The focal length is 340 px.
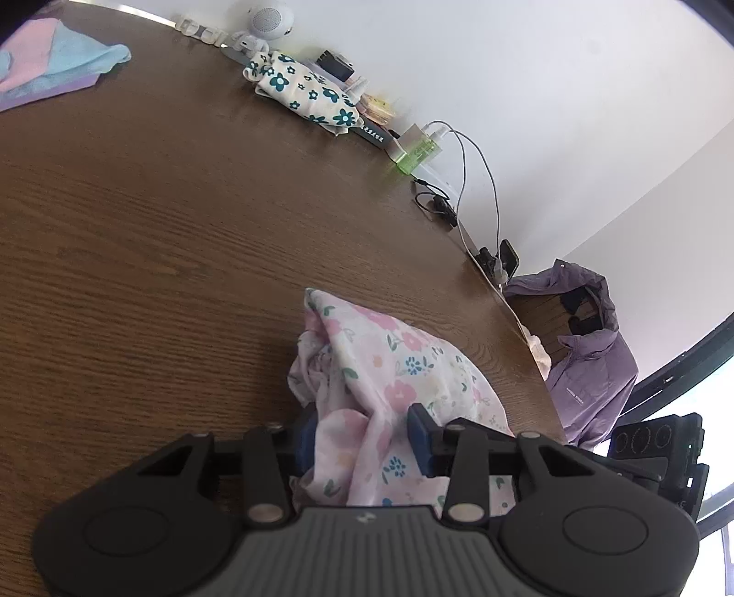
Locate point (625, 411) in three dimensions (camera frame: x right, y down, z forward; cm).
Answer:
(95.0, 29.1, 96.7)

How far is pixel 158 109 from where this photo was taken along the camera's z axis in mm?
207

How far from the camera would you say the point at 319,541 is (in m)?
0.05

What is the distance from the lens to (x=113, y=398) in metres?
0.10

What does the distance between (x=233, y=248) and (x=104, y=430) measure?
0.13 meters

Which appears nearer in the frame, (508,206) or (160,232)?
(160,232)

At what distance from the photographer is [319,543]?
0.05 m

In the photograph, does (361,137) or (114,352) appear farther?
(361,137)

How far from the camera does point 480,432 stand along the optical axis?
0.316 feet

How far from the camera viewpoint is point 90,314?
110 mm

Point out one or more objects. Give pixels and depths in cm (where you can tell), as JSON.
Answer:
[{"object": "phone", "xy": [508, 257], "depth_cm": 61.0}, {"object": "purple jacket", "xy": [592, 349], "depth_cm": 77.1}, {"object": "round white speaker", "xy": [270, 18]}, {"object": "folded pink floral garment", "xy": [394, 367], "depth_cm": 15.7}, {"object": "brown wooden table", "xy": [137, 230], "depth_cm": 14.8}]

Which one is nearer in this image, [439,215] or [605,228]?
[439,215]

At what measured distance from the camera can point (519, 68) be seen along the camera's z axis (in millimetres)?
553

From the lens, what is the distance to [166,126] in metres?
0.20

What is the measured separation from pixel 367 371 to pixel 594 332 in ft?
2.90

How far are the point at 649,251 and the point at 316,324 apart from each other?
1.40 meters

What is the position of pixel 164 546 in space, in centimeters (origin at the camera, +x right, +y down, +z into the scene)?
(-3.7, 3.9, 4.5)

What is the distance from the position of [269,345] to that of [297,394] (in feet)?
0.11
